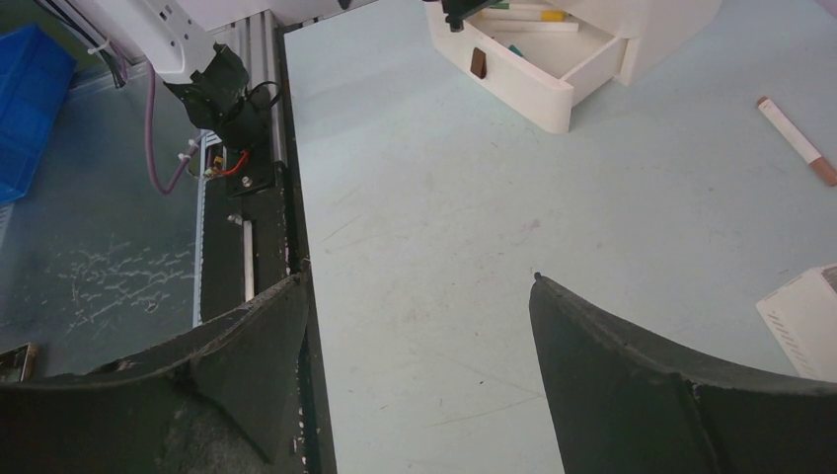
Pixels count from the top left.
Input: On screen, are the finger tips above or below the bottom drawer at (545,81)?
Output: below
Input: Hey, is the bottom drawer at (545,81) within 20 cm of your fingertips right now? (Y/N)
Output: N
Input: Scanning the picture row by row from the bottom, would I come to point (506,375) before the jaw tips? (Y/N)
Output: Y
